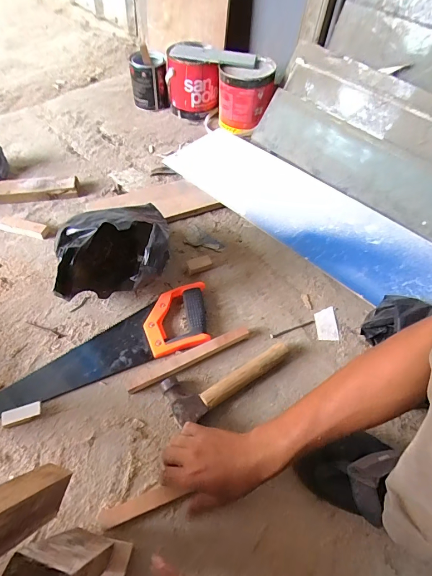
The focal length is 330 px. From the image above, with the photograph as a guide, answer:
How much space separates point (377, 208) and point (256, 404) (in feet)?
1.795

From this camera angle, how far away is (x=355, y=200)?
0.783 metres

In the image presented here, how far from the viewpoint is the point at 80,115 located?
98.2 cm

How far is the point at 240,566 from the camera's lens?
41.9 centimetres

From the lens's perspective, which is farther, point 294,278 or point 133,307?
point 294,278

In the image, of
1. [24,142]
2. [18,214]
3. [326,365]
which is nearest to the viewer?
[326,365]

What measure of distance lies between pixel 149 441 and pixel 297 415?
9.00 inches

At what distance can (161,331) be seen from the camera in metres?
0.584

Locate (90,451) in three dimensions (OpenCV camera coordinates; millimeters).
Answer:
(-181, 235, 483)

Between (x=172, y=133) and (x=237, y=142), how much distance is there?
0.651 feet

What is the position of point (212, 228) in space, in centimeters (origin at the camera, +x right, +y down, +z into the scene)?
(-0.8, -13.4, 75.8)

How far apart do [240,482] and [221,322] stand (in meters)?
0.280

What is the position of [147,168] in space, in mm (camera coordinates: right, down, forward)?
(-176, -307, 862)

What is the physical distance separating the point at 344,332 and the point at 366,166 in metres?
0.433

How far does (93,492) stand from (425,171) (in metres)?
0.881

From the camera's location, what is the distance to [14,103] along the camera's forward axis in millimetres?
1062

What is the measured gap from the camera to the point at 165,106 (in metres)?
1.006

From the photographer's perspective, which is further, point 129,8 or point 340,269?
point 129,8

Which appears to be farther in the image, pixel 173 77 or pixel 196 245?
pixel 173 77

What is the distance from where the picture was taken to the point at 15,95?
1082mm

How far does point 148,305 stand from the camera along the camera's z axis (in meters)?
0.613

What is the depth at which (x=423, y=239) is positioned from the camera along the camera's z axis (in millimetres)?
728

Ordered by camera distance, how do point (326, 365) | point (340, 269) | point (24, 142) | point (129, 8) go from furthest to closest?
1. point (129, 8)
2. point (24, 142)
3. point (340, 269)
4. point (326, 365)
